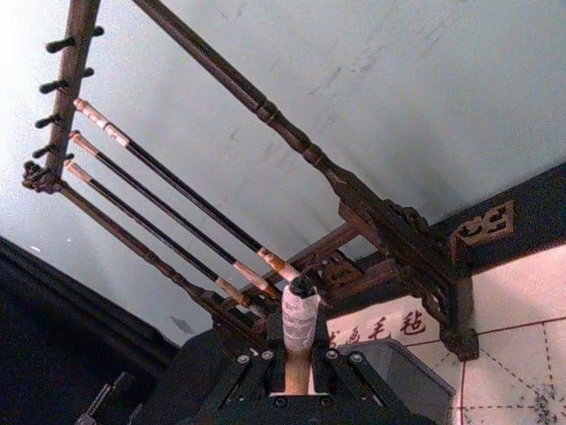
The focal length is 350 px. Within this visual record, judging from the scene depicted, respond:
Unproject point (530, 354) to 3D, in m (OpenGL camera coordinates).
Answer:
(0.143, -0.081, -0.198)

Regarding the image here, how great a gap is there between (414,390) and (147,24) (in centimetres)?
38.1

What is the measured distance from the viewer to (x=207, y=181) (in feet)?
1.512

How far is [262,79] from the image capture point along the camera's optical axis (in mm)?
332

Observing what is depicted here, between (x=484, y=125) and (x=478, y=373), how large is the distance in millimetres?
190

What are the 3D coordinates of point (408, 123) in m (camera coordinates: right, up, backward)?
(0.113, 0.079, -0.308)

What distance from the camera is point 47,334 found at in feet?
2.797

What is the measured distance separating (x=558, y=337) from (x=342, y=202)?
0.144 metres

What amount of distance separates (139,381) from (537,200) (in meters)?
0.961

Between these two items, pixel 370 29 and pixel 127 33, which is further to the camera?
pixel 127 33

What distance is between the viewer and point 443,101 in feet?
0.932

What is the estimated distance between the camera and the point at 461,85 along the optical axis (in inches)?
10.66

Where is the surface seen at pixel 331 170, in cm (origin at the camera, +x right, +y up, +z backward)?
(3.3, 2.8, -23.1)

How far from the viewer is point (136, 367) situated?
0.909 m

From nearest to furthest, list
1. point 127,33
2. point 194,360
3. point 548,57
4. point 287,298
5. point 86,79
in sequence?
point 287,298 < point 548,57 < point 127,33 < point 86,79 < point 194,360

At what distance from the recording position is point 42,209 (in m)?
0.711

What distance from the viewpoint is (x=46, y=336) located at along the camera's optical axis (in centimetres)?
85.1

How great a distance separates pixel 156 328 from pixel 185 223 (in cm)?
74.7

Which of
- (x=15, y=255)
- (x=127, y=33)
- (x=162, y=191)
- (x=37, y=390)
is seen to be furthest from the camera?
(x=15, y=255)

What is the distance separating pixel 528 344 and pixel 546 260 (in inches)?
2.35

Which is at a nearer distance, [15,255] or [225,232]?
[225,232]

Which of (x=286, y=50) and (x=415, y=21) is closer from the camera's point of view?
(x=415, y=21)

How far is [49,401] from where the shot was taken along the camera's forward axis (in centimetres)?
80.9
